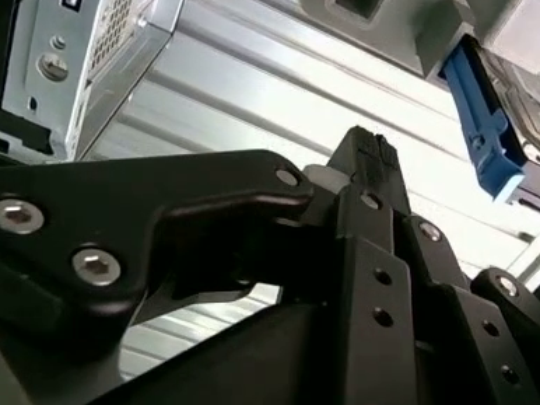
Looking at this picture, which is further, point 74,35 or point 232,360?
point 74,35

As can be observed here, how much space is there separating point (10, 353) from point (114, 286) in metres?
0.015

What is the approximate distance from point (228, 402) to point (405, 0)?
0.295 m

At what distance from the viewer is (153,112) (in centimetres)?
38.4

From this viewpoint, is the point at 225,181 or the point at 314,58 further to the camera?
the point at 314,58

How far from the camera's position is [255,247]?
11.0 centimetres

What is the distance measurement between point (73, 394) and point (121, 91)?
221 mm

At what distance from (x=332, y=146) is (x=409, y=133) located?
54 millimetres

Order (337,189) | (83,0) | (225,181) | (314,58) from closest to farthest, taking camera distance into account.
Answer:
(225,181)
(337,189)
(83,0)
(314,58)

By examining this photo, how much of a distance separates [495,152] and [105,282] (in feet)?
0.562

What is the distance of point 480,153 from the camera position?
0.217 metres

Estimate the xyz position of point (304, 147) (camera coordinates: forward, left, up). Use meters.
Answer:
(0.387, -0.024, 0.038)

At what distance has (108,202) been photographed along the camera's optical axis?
0.284 feet

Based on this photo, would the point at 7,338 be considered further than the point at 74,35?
No

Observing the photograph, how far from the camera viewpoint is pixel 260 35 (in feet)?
1.126

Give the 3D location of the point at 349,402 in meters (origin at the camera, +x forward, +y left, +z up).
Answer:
(0.065, -0.009, -0.024)

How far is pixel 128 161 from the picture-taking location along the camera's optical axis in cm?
9.7

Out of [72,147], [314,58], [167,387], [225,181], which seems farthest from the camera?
[314,58]

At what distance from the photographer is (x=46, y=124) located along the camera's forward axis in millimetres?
193

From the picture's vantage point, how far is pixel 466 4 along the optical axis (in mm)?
304

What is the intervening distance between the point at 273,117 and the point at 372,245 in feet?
0.927

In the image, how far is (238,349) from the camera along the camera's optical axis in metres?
0.078

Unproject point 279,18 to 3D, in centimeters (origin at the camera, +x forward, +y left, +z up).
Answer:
(33.5, -0.6, 11.1)
